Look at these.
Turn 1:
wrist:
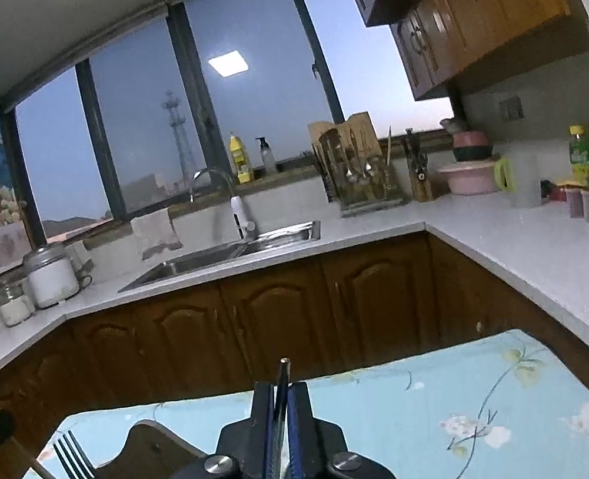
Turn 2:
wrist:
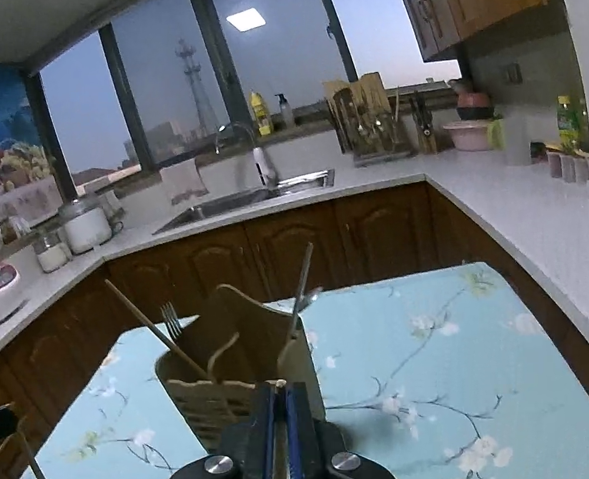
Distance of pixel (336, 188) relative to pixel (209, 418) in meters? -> Estimated: 1.11 m.
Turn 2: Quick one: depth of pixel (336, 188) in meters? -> It's 1.35 m away.
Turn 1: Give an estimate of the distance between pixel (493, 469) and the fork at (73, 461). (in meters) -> It comes to 0.35 m.
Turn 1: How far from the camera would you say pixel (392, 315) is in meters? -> About 1.19 m from the camera.
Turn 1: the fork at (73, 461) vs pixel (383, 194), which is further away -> pixel (383, 194)
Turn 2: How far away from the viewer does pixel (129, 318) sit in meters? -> Approximately 1.61 m.
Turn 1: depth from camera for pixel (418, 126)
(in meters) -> It's about 1.74 m away.
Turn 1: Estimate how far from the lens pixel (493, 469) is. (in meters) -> Its depth is about 0.25 m.
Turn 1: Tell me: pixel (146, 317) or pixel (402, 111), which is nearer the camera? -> The nearer one is pixel (146, 317).
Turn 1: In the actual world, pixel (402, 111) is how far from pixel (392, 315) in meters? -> Approximately 1.10 m.
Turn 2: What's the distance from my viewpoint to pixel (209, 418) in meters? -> Estimated at 0.34 m.
